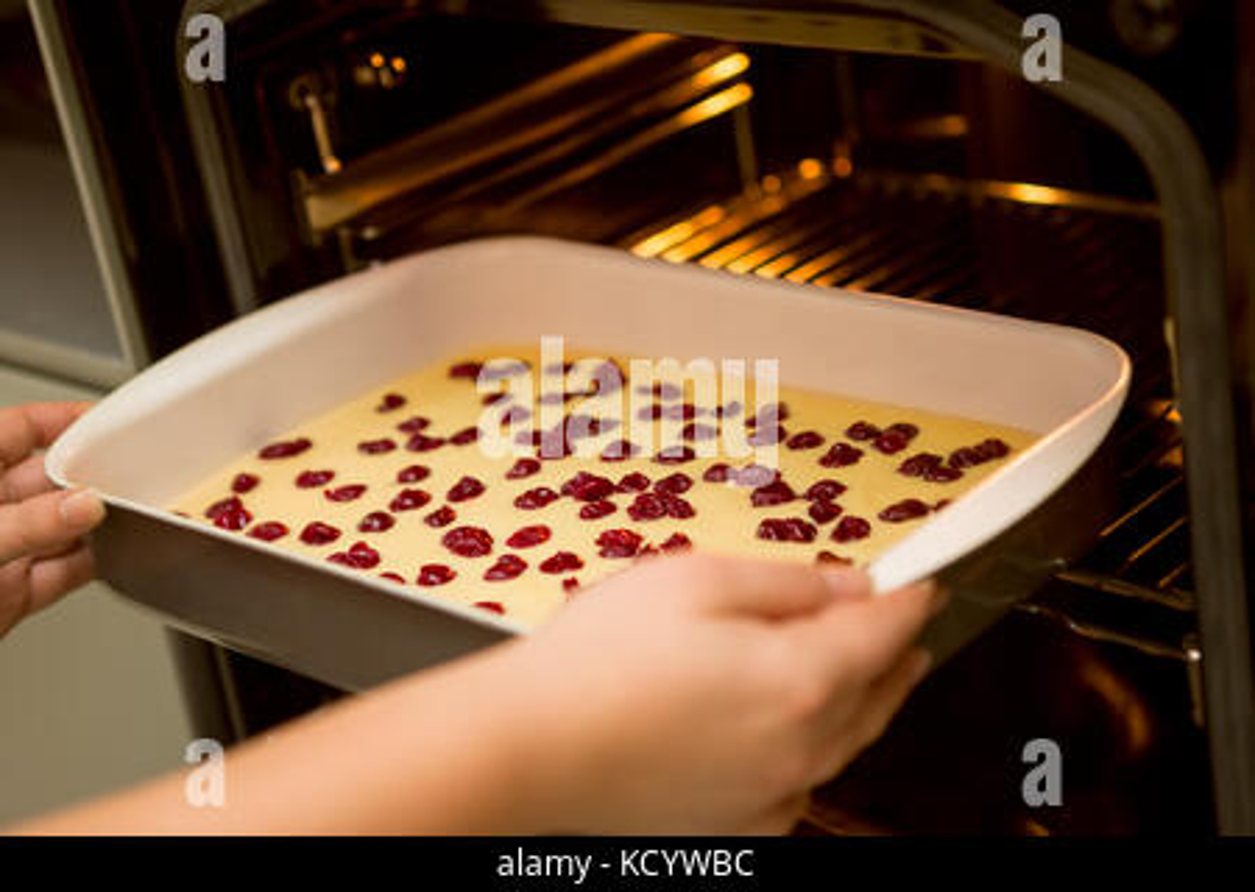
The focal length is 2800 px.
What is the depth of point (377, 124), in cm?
108.5
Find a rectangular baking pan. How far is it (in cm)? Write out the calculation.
Location: (609, 321)
Edges: (48, 472), (1128, 380)
Apparent size = sqrt((1128 - 48)^2 + (472 - 380)^2) = 1084 px
True size: about 38.0 cm
Distance = focal length * true size / apparent size = 2800 * 38.0 / 1084 = 98.2 cm
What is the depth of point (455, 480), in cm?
100.9
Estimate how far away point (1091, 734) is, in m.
1.020
